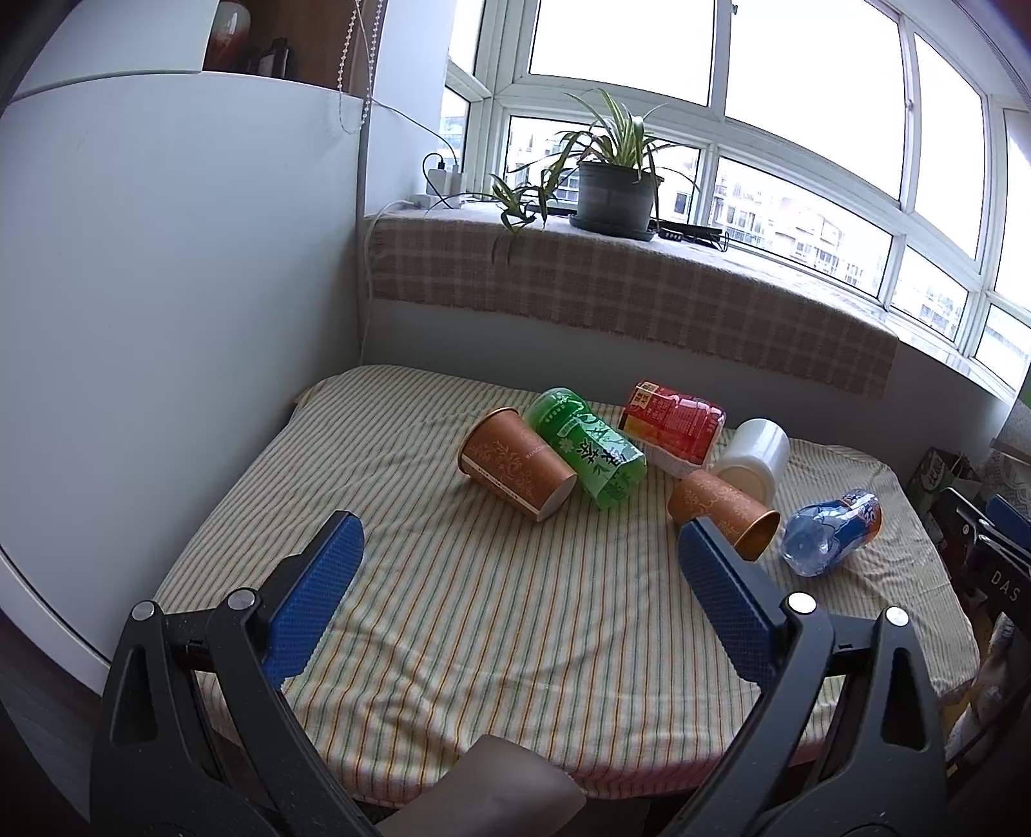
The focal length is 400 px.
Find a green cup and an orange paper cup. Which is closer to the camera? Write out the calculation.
Green cup: pixel (584, 445), depth ≈ 33.8 cm
Orange paper cup: pixel (516, 464), depth ≈ 30.5 cm
Comparison: 30.5 < 33.8
Closer: orange paper cup
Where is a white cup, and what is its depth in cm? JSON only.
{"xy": [754, 458], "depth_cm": 31.4}
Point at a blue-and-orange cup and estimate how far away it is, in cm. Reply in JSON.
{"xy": [832, 532], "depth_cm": 24.5}
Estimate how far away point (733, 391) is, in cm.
55.6
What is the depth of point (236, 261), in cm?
31.8
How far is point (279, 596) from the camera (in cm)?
6.7
